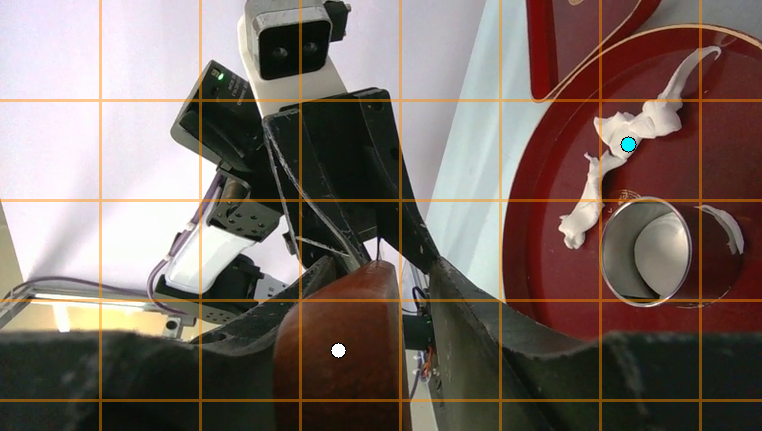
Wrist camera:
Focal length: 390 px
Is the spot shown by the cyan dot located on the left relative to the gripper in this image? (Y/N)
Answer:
N
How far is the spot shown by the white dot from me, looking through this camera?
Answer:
2.8 in
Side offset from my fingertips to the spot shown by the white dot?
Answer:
left: 0.3 in
